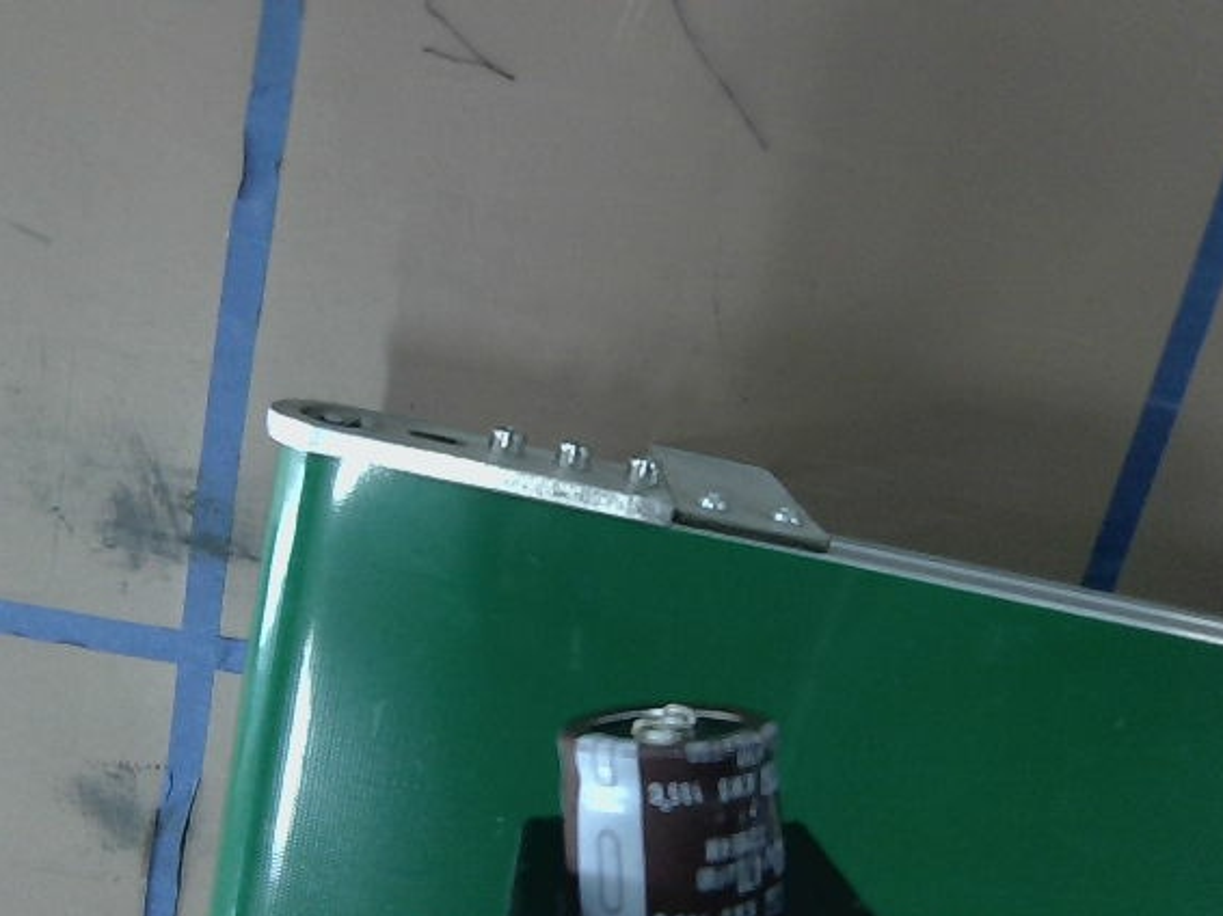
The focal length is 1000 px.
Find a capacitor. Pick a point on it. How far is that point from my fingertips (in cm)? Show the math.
Where the fingertips would meet: at (666, 880), depth ≈ 16.0 cm
Capacitor: at (666, 787), depth ≈ 12.1 cm
Forward = object depth − fingertip depth = 12.1 − 16.0 = -3.9 cm
Right of the fingertips ≈ -0.3 cm
Down from the fingertips ≈ -2.6 cm
Total distance = √(forward² + right² + down²) = √((-3.9)² + (-0.3)² + (-2.6)²) = 4.7 cm
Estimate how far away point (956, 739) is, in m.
0.217
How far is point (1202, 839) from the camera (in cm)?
22.5
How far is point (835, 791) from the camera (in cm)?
21.9
